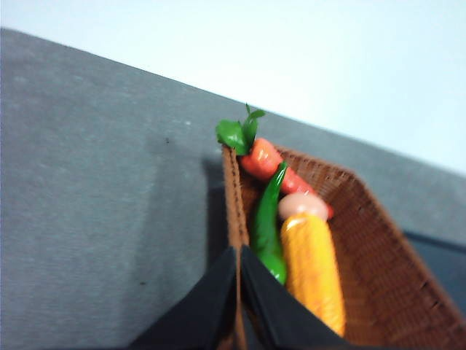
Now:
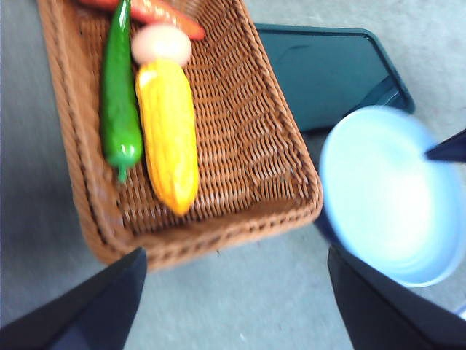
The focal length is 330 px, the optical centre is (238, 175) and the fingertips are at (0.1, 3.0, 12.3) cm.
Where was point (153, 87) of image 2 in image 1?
[300, 229]
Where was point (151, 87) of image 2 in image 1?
[299, 228]
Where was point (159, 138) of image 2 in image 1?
[306, 268]
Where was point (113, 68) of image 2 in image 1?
[265, 213]
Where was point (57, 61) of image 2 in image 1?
[233, 191]
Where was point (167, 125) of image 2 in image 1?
[313, 259]
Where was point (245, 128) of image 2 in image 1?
[379, 299]
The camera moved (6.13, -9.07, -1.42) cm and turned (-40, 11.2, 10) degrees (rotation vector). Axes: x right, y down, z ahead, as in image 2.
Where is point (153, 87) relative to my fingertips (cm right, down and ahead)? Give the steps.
Match in image 1: (300, 229)
Lens distortion: small
With the camera's turn undone = (300, 229) rotated by (40, -11.2, -10) degrees = (223, -27)
Disparity in y = -27 − 87 = -114 px
Pixels from centre = -27 − 175 = -202 px
Depth = (focal length × move down − pixels from centre × move ahead) / disparity = (330 × (-9.07) − (-202) × (-1.42)) / (-114) = (-2993.1 − 286.84) / (-114) = -3279.94 / (-114) = 28.8 cm
Right of the camera = (x − centre x) × depth / focal length = (153 − 238) × 28.8 / 330 = -7.4 cm
Down from the camera = (y − centre y) × depth / focal length = (87 − 175) × 28.8 / 330 = -7.7 cm
From the fingertips = (right, down, depth) − fingertips = (-7.4, -7.7, 28.8) − (0.1, 3.0, 12.3) = (-7.5, -10.7, 16.5) cm
Would the fingertips close on that exact spot? no
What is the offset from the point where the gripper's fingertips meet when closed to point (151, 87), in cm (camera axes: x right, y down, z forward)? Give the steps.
Match in image 1: (299, 228)
Lens distortion: small
With the camera's turn undone = (299, 228) rotated by (40, -11.2, -10) degrees = (222, -28)
Disparity in y = -28 − 87 = -115 px
Pixels from centre = -28 − 175 = -203 px
Depth = (focal length × move down − pixels from centre × move ahead) / disparity = (330 × (-9.07) − (-203) × (-1.42)) / (-115) = (-2993.1 − 288.26) / (-115) = -3281.36 / (-115) = 28.5 cm
Right of the camera = (x − centre x) × depth / focal length = (151 − 238) × 28.5 / 330 = -7.5 cm
Down from the camera = (y − centre y) × depth / focal length = (87 − 175) × 28.5 / 330 = -7.6 cm
From the fingertips = (right, down, depth) − fingertips = (-7.5, -7.6, 28.5) − (0.1, 3.0, 12.3) = (-7.6, -10.6, 16.2) cm
Would the fingertips close on that exact spot? no
